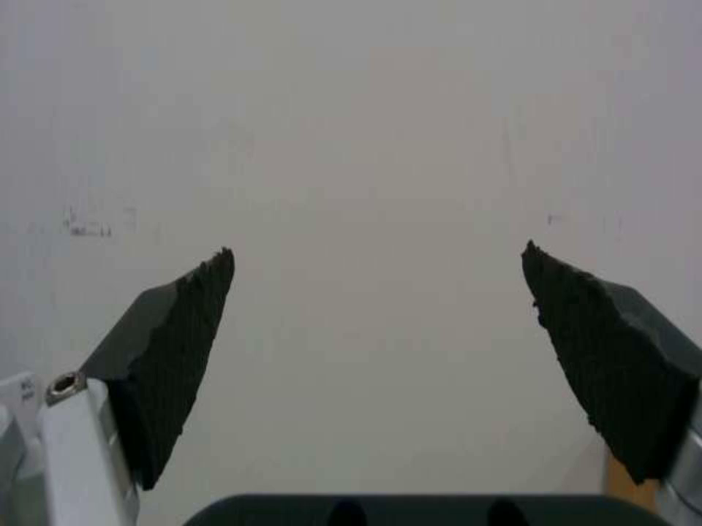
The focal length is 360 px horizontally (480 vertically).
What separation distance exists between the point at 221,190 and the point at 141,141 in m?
0.197

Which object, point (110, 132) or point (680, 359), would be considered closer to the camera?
point (680, 359)

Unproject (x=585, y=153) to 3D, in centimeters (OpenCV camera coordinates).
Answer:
(36.8, -12.9, 55.0)

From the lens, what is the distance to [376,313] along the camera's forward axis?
0.646 metres

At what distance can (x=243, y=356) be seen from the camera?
71.1cm

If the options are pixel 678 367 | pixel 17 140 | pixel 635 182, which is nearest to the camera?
pixel 678 367

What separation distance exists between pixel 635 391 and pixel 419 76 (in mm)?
581

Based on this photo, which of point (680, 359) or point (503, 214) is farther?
point (503, 214)

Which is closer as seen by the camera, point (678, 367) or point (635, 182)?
point (678, 367)

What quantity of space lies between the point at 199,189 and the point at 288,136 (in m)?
0.202

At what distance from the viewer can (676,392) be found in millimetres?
73

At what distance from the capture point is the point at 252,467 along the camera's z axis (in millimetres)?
724

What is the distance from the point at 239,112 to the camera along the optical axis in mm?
678

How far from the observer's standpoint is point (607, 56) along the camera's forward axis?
0.534 meters

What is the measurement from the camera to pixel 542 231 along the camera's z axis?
0.573 metres

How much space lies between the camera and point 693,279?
0.532m

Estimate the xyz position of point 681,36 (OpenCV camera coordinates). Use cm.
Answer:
(48.0, -24.6, 51.2)

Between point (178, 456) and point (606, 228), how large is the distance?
872 millimetres

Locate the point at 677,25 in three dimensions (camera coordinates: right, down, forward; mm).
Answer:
(475, -258, 513)

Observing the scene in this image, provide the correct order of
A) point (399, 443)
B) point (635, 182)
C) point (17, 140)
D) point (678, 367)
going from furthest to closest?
1. point (17, 140)
2. point (399, 443)
3. point (635, 182)
4. point (678, 367)

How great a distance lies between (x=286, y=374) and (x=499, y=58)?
56.3 cm

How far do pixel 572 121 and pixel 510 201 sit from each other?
129 mm

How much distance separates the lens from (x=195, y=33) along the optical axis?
68.8cm
